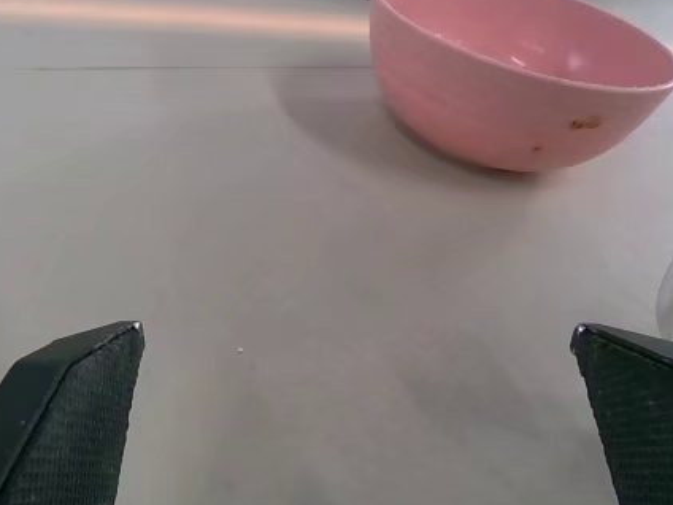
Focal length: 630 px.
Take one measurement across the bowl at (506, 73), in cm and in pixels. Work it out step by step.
Physical size ≈ 11.1 cm
Edges: (371, 40), (652, 110)
Size in the image = √((652 - 371)² + (110 - 40)²) = 290 px
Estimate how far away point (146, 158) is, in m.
0.233
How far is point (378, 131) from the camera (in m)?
0.283
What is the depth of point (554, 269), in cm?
23.0
